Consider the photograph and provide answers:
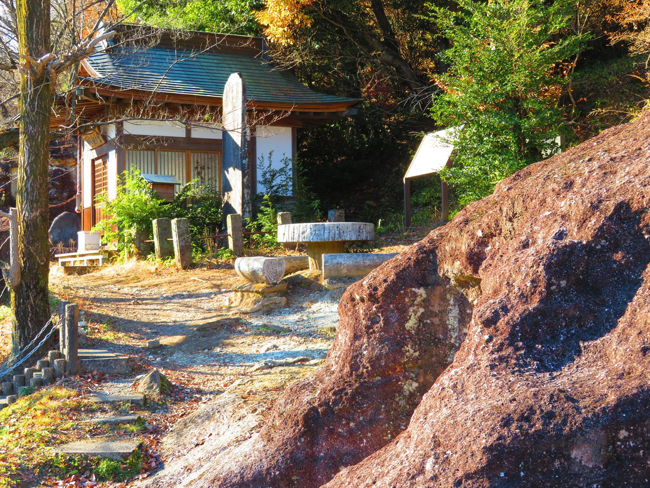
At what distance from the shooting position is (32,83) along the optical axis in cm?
774

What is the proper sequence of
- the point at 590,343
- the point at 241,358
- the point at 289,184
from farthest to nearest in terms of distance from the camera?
1. the point at 289,184
2. the point at 241,358
3. the point at 590,343

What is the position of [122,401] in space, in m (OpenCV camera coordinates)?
(-2.09, 1.63, 6.22)

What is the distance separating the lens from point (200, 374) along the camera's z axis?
23.1 feet

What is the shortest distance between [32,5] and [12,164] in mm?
14553

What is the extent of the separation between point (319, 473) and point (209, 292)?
7778 mm

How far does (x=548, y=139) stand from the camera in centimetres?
920

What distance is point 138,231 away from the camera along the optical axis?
13.0 meters

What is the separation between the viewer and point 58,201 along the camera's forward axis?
21.5m

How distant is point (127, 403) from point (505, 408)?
5206 millimetres

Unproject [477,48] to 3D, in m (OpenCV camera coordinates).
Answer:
(2.40, -3.08, 9.47)

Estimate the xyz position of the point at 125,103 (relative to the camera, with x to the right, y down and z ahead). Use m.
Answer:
(-4.96, -3.49, 14.92)

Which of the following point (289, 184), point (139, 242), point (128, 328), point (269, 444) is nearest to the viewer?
point (269, 444)

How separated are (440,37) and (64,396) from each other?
15.8 metres

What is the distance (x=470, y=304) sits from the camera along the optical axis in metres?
2.75

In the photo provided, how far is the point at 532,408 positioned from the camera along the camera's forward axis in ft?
5.82

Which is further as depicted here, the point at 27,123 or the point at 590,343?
the point at 27,123

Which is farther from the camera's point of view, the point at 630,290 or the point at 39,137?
the point at 39,137

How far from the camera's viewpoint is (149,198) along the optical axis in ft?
44.1

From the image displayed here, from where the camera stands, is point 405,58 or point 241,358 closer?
point 241,358

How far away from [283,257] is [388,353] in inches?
276

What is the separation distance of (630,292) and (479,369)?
0.56 meters

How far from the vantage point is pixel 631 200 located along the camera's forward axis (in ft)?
6.77
